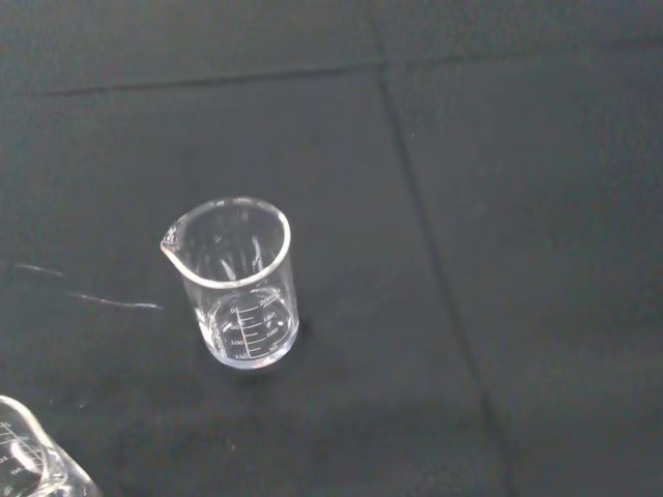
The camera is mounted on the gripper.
1. From where the camera stands, is the point at 497,58 or the point at 143,381 closer? Tell me briefly.
The point at 143,381 is the nearer one.
2. I want to know how far the point at 633,45 is from the camera. Tell me briefly.
About 62.9 cm from the camera.
3. Depth estimate for the point at 110,452, please. Tell me briefly.
37.7 cm, roughly.
4. depth from camera for the point at 640,333
Tell me briefly.
The camera is 42.0 cm from the point at 640,333.
